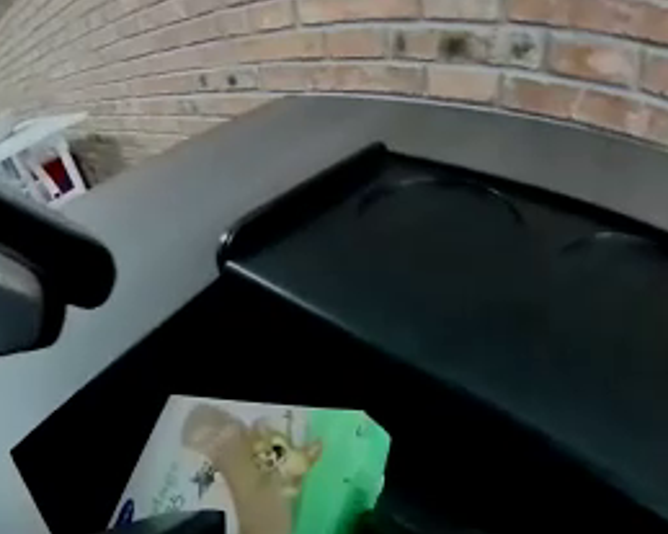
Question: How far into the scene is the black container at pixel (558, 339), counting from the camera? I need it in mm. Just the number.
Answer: 131

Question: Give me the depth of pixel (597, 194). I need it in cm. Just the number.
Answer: 34.9

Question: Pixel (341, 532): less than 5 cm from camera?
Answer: No.

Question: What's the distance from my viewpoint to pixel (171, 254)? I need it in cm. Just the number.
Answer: 33.6

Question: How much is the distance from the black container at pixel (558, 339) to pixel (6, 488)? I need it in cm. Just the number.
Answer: 29.9

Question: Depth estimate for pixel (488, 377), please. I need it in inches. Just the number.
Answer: 4.8

